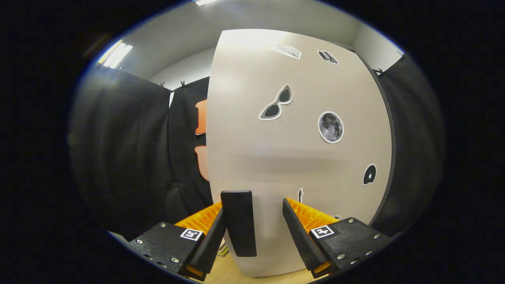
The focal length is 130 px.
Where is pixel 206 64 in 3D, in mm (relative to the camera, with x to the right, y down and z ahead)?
(-512, -993, 1009)

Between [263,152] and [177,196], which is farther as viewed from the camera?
[177,196]

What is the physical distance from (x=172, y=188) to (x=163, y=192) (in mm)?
94

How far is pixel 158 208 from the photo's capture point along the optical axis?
0.651 metres

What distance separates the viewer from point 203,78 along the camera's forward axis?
0.842 m

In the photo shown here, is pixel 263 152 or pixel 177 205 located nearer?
pixel 263 152

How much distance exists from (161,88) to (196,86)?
36.1 centimetres

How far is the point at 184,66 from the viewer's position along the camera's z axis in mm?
1080

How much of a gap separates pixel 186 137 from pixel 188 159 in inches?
7.37

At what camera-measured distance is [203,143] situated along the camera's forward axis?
0.808 m

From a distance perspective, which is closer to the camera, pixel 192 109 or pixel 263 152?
pixel 263 152

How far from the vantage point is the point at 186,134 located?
2.780 feet

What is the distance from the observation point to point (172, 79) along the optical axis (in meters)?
1.095

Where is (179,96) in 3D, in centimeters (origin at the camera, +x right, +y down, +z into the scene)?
(-64.6, -48.7, 88.7)

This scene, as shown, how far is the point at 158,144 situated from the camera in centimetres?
78.8

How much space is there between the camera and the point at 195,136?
2.716ft

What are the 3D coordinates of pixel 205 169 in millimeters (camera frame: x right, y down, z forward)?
(-334, 169, 802)

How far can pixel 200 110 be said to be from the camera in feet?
2.686

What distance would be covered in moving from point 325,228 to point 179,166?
100.2 cm

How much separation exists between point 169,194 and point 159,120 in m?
0.672

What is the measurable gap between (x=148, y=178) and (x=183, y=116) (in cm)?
59.7
